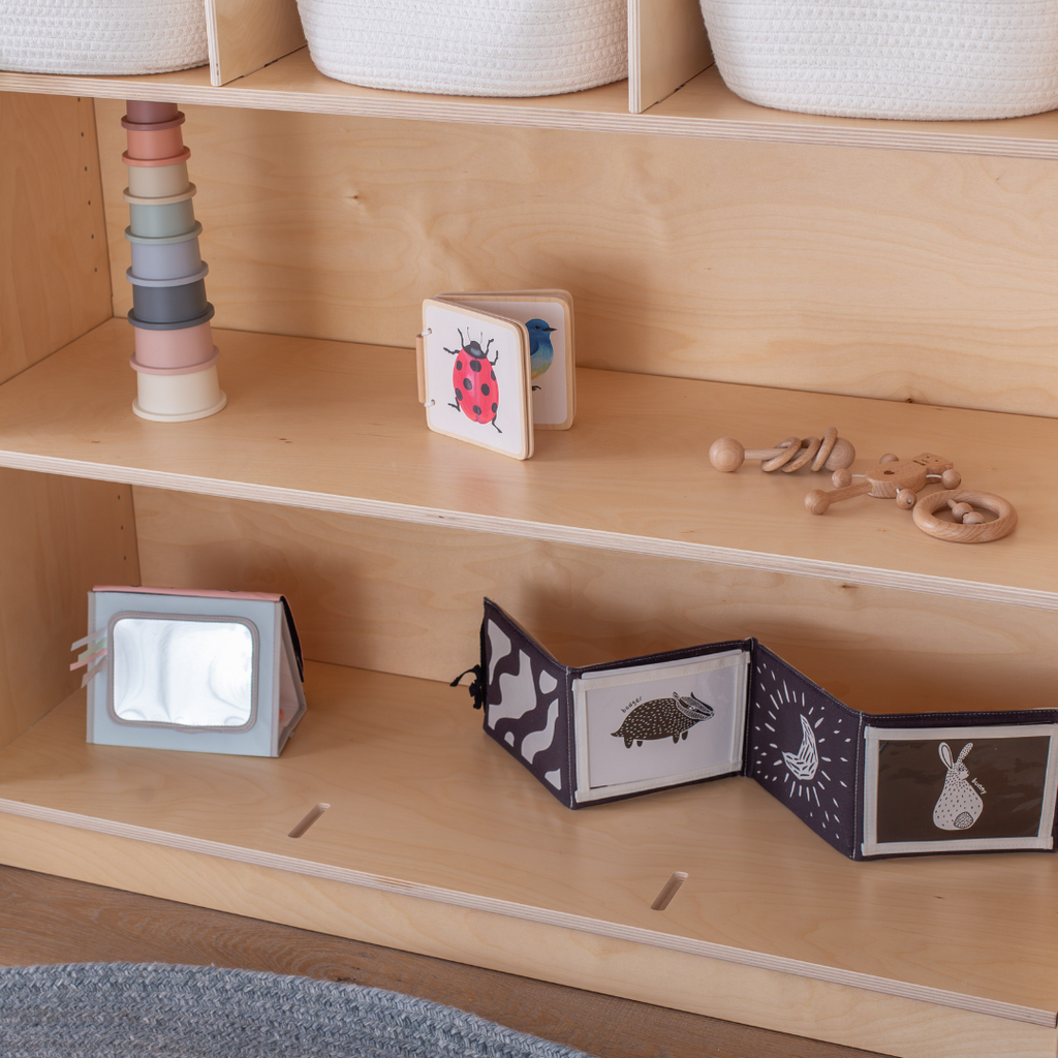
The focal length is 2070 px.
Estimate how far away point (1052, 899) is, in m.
1.809
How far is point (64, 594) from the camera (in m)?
2.090
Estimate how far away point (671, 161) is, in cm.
183.5
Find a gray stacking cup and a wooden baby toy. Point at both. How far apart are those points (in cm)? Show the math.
Gray stacking cup: pixel (173, 324), depth ≈ 185.2 cm
Wooden baby toy: pixel (888, 481), depth ≈ 170.9 cm
Gap in the image plane ≈ 63.3 cm
Depth gap = 185.2 − 170.9 = 14.3 cm
Total distance = √(gap in the image plane² + depth gap²) = √(63.3² + 14.3²) = 64.9 cm
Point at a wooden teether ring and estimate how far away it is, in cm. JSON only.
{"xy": [966, 530], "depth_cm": 164.4}
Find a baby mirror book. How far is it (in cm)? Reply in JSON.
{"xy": [191, 671], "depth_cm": 202.8}
